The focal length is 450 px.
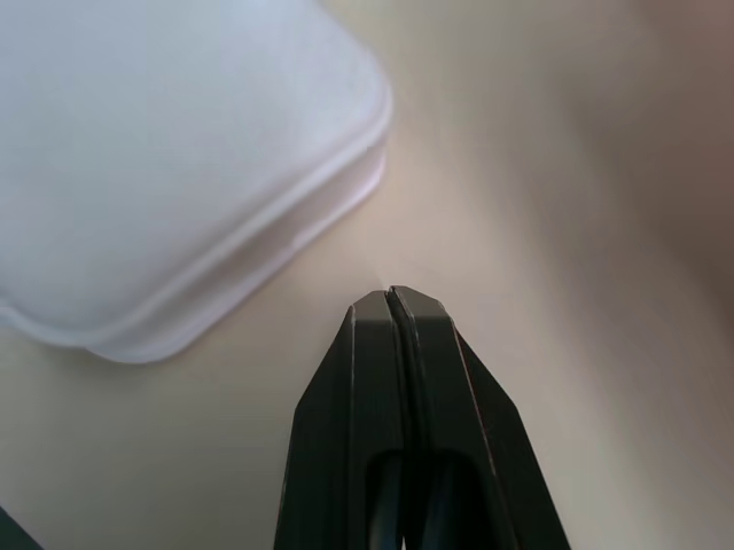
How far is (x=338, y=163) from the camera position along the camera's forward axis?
3.76 inches

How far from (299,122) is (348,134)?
10mm

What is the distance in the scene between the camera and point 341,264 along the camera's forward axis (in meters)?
0.102

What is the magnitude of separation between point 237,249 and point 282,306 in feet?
0.056

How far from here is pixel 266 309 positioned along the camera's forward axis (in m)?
0.098

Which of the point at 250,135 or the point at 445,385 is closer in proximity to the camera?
the point at 445,385

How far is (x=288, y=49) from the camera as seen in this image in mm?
95

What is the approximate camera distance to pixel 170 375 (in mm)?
94

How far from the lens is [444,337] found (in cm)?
6.9

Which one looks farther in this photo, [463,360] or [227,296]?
[227,296]

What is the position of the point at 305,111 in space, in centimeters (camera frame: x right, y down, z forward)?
(-1.1, -3.3, 9.2)

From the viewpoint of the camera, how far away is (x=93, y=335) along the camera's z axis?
8.2cm

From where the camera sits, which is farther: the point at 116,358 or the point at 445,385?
the point at 116,358

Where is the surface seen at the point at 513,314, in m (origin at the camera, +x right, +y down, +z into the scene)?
(0.035, 0.009, 0.105)

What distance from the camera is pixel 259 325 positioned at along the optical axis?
0.320ft

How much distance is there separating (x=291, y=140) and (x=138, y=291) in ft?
0.136

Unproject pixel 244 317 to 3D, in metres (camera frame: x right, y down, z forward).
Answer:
(-0.025, 0.009, 0.098)

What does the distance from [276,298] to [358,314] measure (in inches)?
1.09

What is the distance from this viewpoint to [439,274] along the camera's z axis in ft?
0.354

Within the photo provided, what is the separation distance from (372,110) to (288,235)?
0.032 metres

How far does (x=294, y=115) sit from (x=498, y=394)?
6.6 cm
